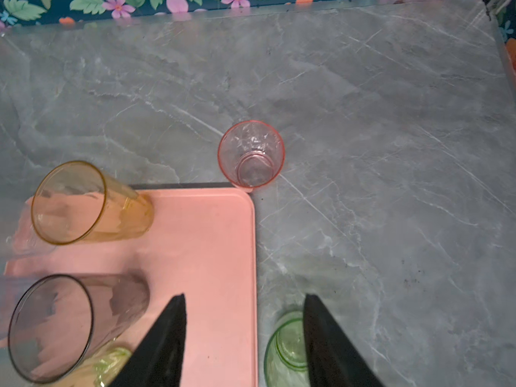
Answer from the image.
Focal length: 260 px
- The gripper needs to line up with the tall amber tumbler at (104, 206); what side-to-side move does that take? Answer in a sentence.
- The lateral shift required before the jaws line up with the tall amber tumbler at (104, 206) is 137 mm to the left.
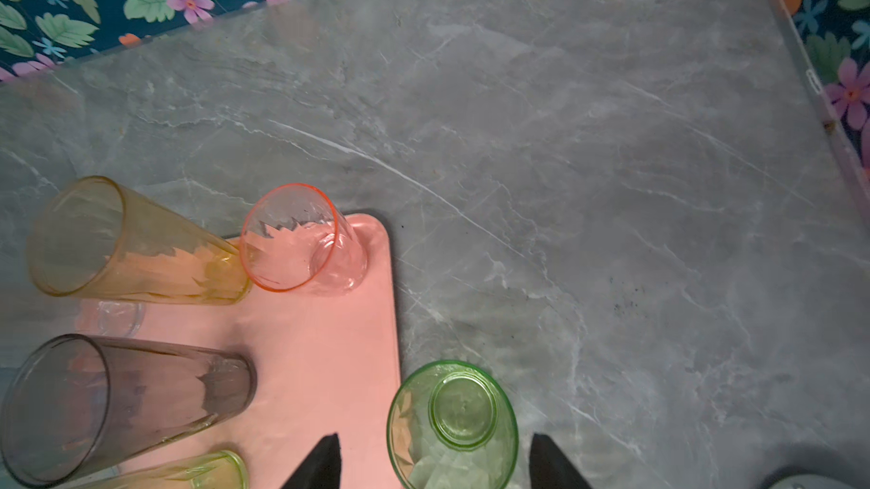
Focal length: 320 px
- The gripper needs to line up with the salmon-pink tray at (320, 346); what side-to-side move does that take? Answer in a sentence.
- The lateral shift required before the jaws line up with the salmon-pink tray at (320, 346) is 109 mm to the left.
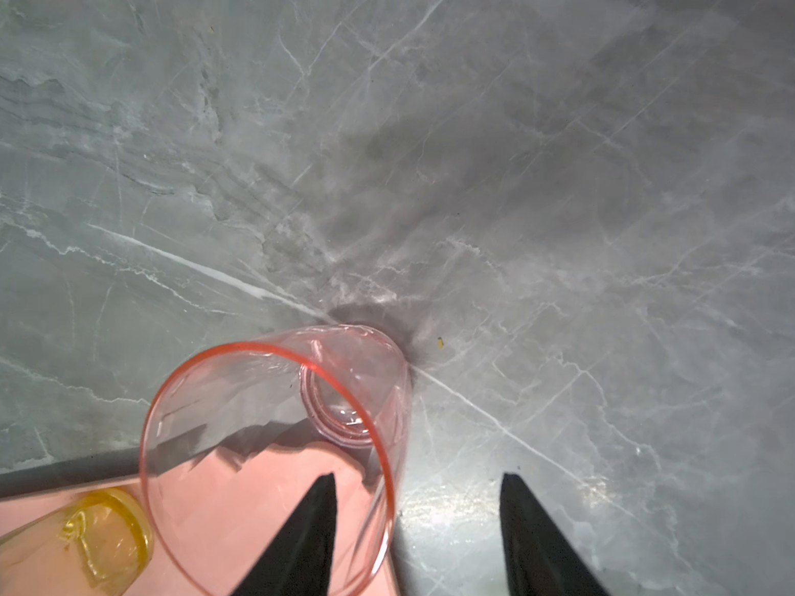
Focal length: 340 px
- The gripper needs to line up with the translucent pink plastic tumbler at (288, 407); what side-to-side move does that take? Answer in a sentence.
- The lateral shift required before the jaws line up with the translucent pink plastic tumbler at (288, 407) is 69 mm to the left.
